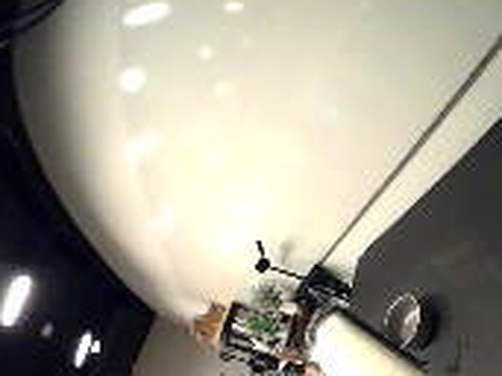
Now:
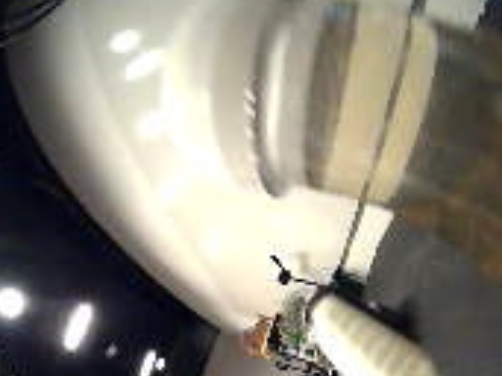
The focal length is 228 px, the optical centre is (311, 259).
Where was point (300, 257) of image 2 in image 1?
[286, 247]
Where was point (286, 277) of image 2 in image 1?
[264, 265]
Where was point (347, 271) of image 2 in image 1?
[332, 262]
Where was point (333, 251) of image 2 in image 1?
[323, 241]
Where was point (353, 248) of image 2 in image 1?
[347, 239]
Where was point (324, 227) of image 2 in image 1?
[321, 218]
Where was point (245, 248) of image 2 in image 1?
[222, 229]
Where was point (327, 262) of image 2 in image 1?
[313, 253]
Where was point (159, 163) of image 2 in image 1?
[153, 119]
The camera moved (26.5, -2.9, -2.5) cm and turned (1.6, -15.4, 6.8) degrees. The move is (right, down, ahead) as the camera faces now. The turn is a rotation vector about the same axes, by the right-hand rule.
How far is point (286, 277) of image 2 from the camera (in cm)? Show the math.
In image 1: (264, 265)
Lens distortion: small
With the camera's turn undone = (264, 265) rotated by (-1.6, 15.4, -6.8) degrees = (327, 273)
Parallax in x = 327 − 286 = 41 px
Pixels from centre = 327 − 311 = 16 px
Depth = (focal length × move right − pixels from centre × move ahead) ÷ parallax = (228 × 26.5 − 16 × (-2.5)) ÷ 41 = (6042 − (-40)) ÷ 41 = 6082 ÷ 41 = 148.3 cm
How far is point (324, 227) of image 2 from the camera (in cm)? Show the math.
In image 1: (321, 218)
Lens distortion: small
With the camera's turn undone = (321, 218) rotated by (-1.6, 15.4, -6.8) degrees = (379, 218)
Parallax in x = 379 − 324 = 55 px
Pixels from centre = 379 − 311 = 68 px
Depth = (focal length × move right − pixels from centre × move ahead) ÷ parallax = (228 × 26.5 − 68 × (-2.5)) ÷ 55 = (6042 − (-170)) ÷ 55 = 6212 ÷ 55 = 112.9 cm
